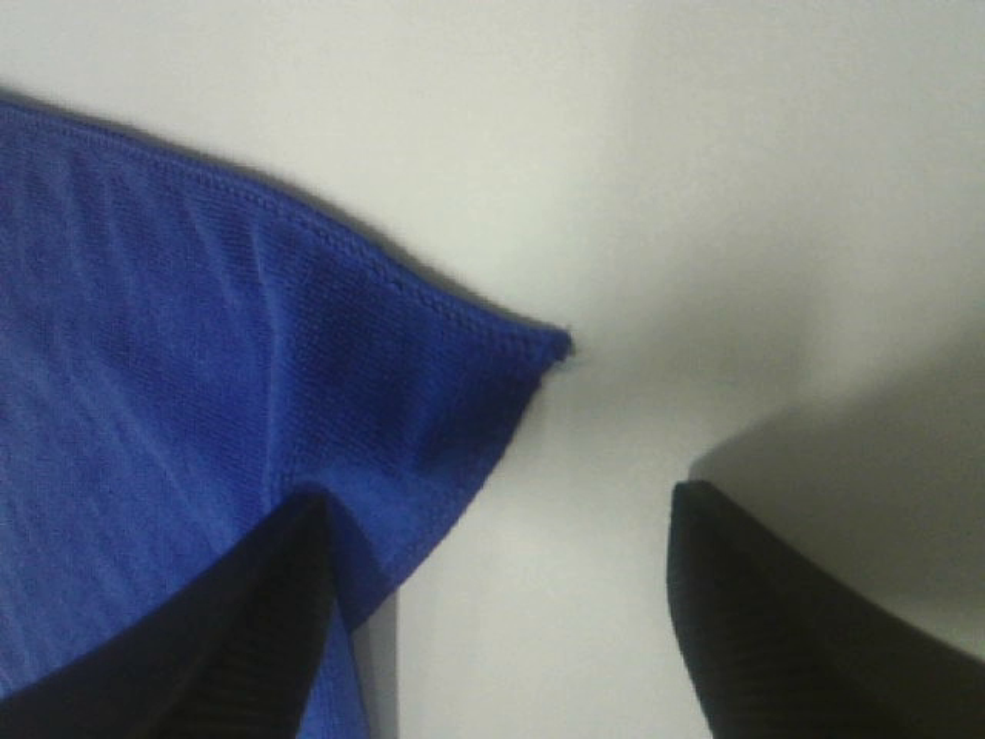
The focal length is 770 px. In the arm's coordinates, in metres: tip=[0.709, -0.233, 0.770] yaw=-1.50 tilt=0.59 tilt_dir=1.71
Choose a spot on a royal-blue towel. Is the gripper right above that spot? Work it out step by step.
Royal-blue towel: pixel (217, 353)
Spot straight below the gripper: (566, 473)
Gap right in the picture ≈ -0.087 m
Gap up in the picture ≈ 0.004 m
Picture right, in the arm's axes = (cos(yaw), sin(yaw)) = (cos(-1.50), sin(-1.50)) = (0.071, -0.997)
Picture up, in the arm's axes = (-sin(yaw), cos(yaw)) = (0.997, 0.071)
Move = gap right × picture right + gap up × picture up = -0.087 × (0.071, -0.997) + 0.004 × (0.997, 0.071) = (-0.002, 0.087) m
New position = tip + move = (0.709, -0.233) + (-0.002, 0.087) = (0.707, -0.146) m
Distance to move = √((-0.002)² + 0.087²) = 0.087 m
Lined up (within 0.02 m)? 0.087 ≥ 0.02, so no
